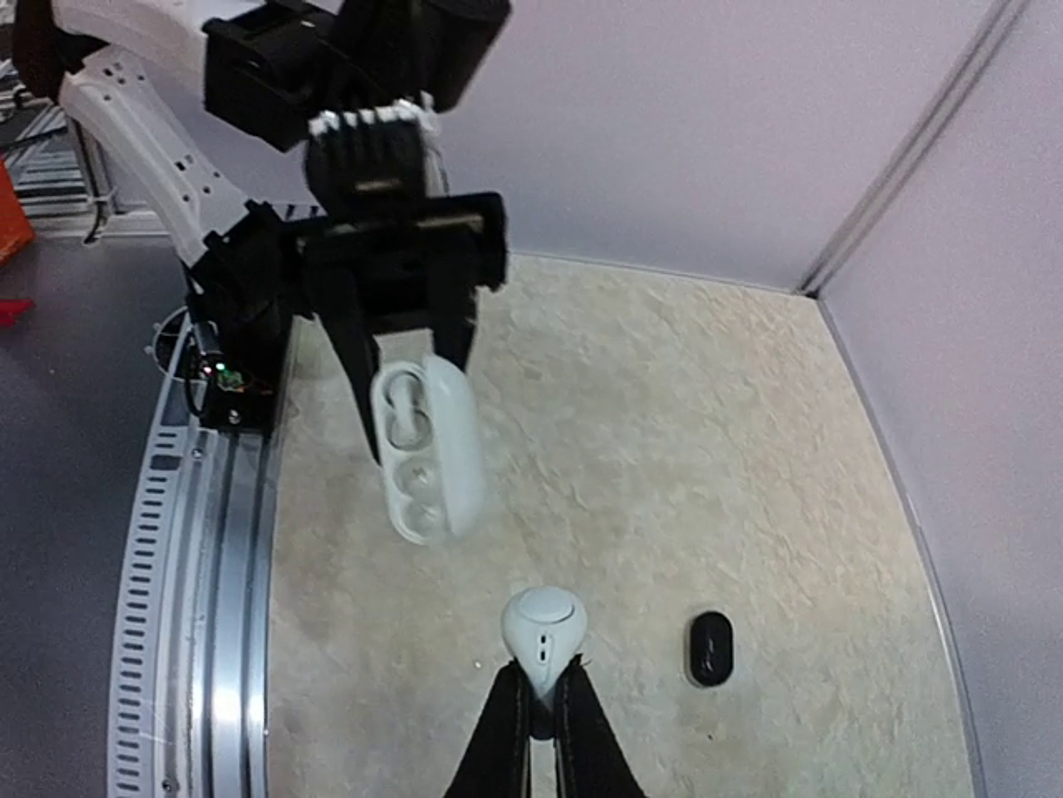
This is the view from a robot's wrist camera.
real length of the white charging case at x=426, y=423 (cm) ... 6.4
